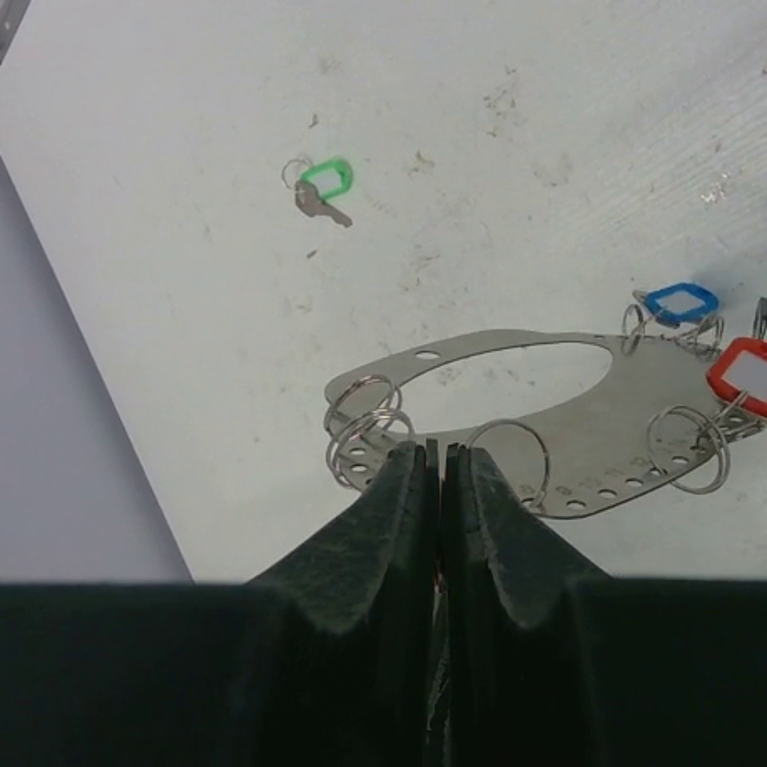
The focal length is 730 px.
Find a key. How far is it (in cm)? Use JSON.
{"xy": [314, 208], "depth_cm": 51.0}
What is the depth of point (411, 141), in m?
0.44
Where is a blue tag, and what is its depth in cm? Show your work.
Location: (682, 303)
Opposite edges: (652, 313), (714, 294)
Size in the image = √((714 − 652)² + (313 − 294)²) = 65 px
True size ≈ 3.2 cm
Depth = focal length × true size ÷ size in the image = 730 × 3.2 ÷ 65 = 35.9 cm
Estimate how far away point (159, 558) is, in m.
0.79
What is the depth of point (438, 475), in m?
0.12
